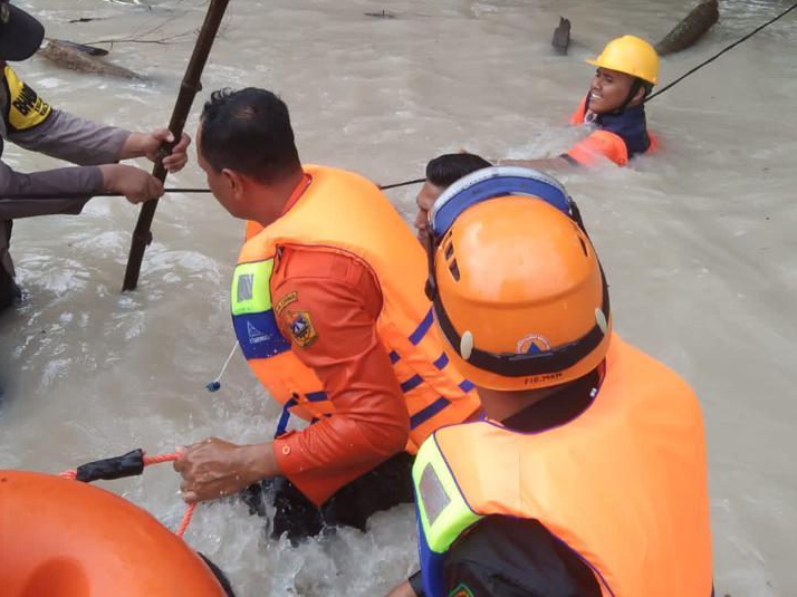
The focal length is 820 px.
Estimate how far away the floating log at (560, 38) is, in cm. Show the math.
Edge pixels: (565, 17), (559, 54)
Real size: about 31.6 cm
Size in the image = sqrt((565 - 559)^2 + (54 - 17)^2) = 37 px
Depth = focal length * real size / size in the image = 820 * 31.6 / 37 = 700.3 cm
